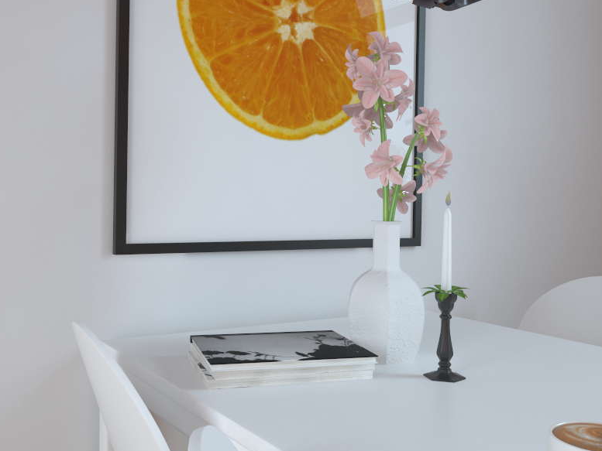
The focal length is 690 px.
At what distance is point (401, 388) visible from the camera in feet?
3.34

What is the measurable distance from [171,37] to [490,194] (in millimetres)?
1008

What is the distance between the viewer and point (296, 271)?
5.18ft

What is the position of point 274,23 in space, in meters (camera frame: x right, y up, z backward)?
(-0.06, 0.45, -1.51)

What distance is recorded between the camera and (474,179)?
1.89m

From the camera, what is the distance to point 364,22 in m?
1.65

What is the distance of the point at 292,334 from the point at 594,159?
1.42m

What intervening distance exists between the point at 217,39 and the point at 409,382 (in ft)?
2.66

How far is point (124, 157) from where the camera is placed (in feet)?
4.35

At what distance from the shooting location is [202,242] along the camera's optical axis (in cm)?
143

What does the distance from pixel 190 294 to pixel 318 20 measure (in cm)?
69

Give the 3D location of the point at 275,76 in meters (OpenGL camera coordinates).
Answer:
(-0.06, 0.33, -1.52)

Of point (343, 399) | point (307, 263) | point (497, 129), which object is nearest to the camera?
point (343, 399)

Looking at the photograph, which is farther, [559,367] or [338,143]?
[338,143]

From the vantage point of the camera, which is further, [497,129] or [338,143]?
[497,129]

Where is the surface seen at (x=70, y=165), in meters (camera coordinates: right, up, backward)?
(-0.44, 0.11, -1.29)

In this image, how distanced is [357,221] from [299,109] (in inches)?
12.2

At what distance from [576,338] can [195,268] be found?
970 millimetres

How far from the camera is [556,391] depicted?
40.3 inches

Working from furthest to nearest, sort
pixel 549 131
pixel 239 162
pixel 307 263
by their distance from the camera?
pixel 549 131 → pixel 307 263 → pixel 239 162

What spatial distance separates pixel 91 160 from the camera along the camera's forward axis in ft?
4.29

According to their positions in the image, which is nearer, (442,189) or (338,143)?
(338,143)

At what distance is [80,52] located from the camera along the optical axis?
1.29 meters
